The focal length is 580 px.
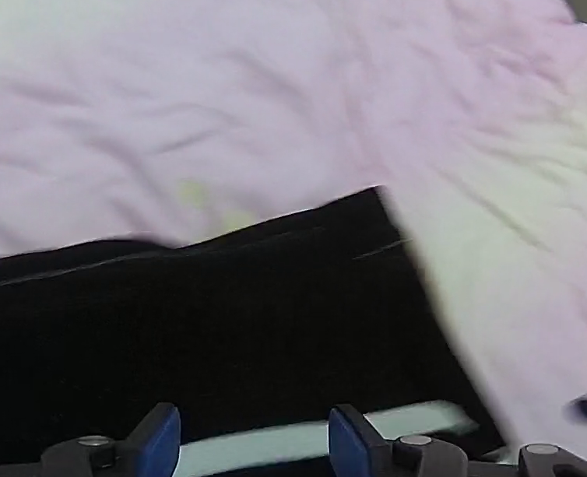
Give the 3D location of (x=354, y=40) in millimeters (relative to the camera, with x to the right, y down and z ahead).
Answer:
(53, -168, 466)

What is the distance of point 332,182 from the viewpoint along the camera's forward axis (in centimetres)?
39.2

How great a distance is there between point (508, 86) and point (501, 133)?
60 mm

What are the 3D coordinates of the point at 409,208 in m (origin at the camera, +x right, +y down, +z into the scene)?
(0.083, -0.022, 0.407)

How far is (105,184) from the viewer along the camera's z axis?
1.174 feet

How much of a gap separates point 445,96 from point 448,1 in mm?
126

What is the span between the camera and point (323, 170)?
395mm

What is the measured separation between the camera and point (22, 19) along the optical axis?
40.3 cm

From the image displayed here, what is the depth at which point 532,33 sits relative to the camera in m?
0.515

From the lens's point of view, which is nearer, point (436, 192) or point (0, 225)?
point (0, 225)

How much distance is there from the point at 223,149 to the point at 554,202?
271 millimetres

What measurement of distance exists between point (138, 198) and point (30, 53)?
157mm

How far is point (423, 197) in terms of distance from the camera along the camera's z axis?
416 mm

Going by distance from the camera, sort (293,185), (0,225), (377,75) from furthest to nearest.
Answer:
(377,75)
(293,185)
(0,225)

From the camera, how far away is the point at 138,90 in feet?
1.290

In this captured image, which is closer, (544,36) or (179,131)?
(179,131)

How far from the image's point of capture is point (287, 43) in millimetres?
432

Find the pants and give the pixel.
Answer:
[159,334]
